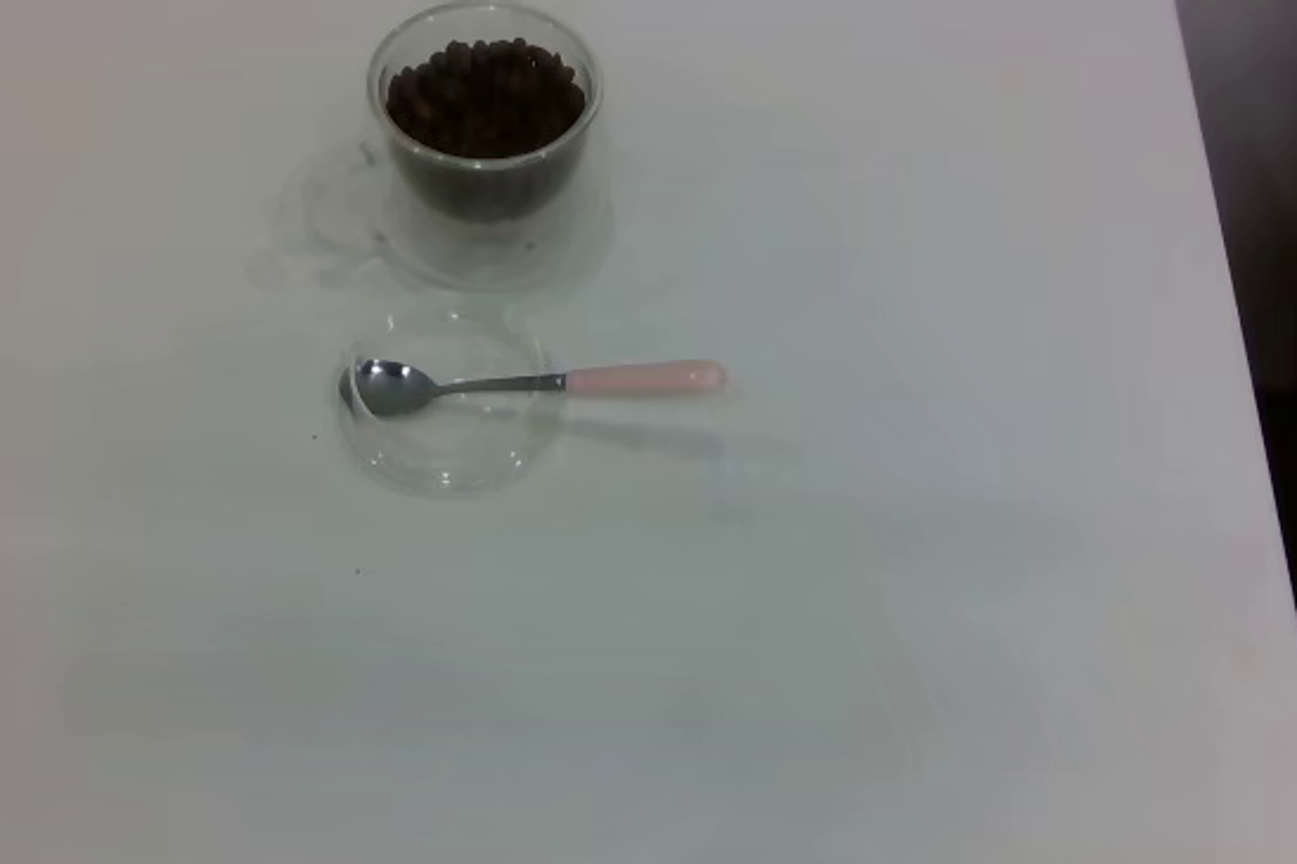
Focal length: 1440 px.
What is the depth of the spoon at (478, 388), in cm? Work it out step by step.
True span ~ 14.8 cm
Edges: (339, 388), (715, 388)
Span in the image = 715 - 339 = 376 px
Depth = focal length * true span / span in the image = 1440 * 14.8 / 376 = 56.7 cm
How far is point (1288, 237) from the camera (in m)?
1.05
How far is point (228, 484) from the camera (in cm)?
54.4
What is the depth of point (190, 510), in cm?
53.9
